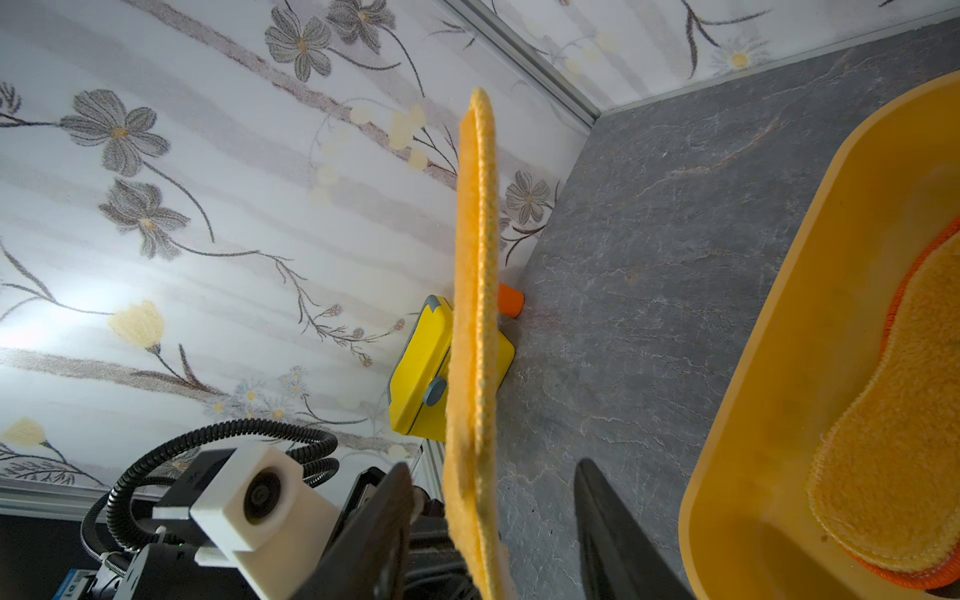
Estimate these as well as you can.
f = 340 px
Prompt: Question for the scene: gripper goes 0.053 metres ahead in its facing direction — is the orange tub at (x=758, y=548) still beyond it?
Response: yes

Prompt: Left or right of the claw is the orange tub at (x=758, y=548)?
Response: right

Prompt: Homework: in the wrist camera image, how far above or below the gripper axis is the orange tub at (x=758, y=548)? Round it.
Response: down by 0.18 metres

